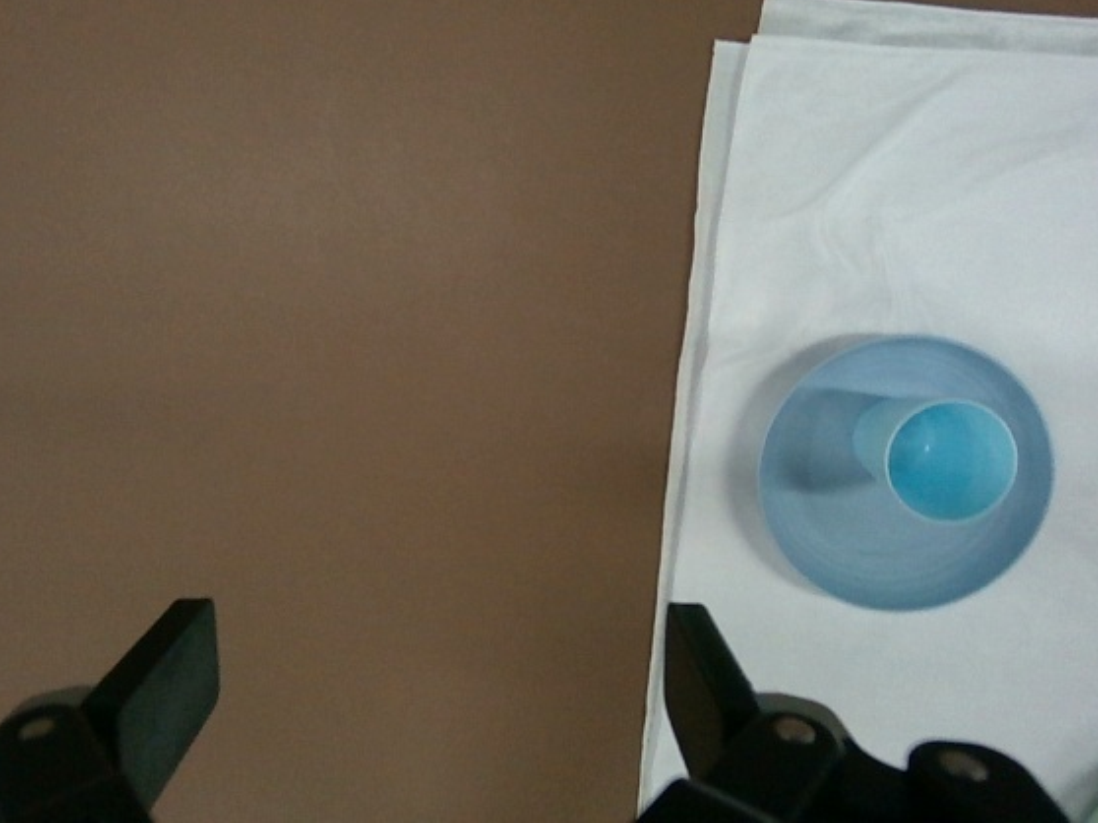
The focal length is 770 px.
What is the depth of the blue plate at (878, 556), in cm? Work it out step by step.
Real span ≈ 20.0 cm
Edges: (760, 473), (1053, 473)
Span in the image = 1053 - 760 = 293 px
Distance from the camera = focal length · real span / span in the image = 770 · 20.0 / 293 = 52.6 cm
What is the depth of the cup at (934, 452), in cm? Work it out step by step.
Real span ≈ 8.1 cm
Edges: (934, 400), (934, 520)
Span in the image = 520 - 400 = 120 px
Distance from the camera = focal length · real span / span in the image = 770 · 8.1 / 120 = 52.0 cm
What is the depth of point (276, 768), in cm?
61.4
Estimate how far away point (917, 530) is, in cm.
54.5
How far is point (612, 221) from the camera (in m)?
0.547
